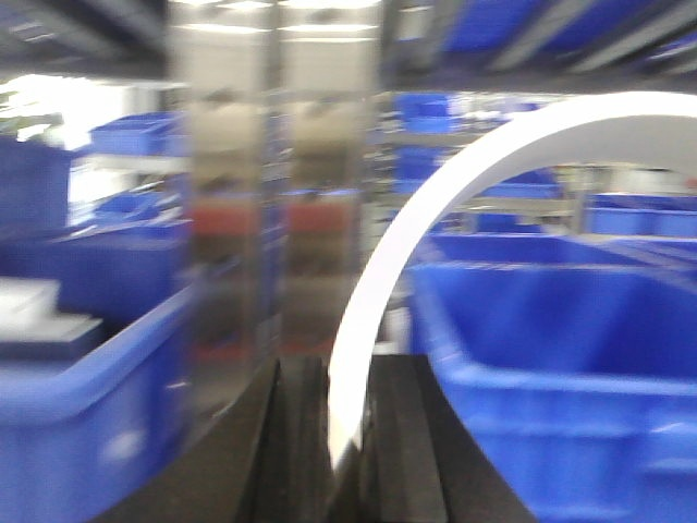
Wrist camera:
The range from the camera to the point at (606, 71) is 1004 millimeters.
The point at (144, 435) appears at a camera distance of 347 millimeters.
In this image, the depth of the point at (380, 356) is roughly 108 millimeters.
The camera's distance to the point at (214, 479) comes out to 73 millimeters.
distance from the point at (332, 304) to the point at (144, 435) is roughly 149 millimeters
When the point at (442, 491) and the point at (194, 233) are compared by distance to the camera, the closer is the point at (442, 491).
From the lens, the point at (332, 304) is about 342 millimeters away.
